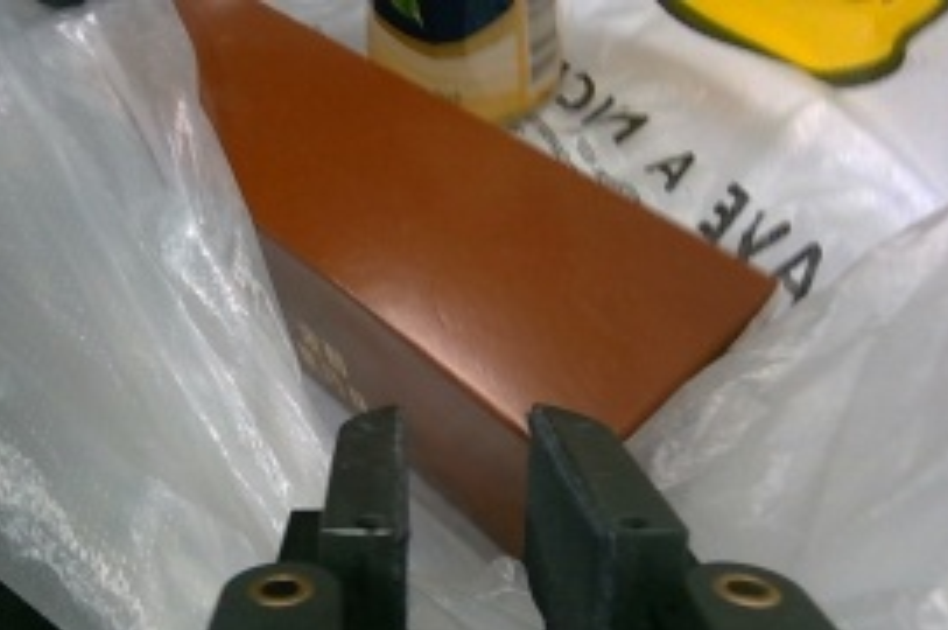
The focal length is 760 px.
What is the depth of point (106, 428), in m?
0.161
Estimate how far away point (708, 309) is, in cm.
10.0
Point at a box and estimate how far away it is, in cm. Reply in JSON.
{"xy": [491, 292], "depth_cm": 11.1}
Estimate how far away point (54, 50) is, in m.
0.169
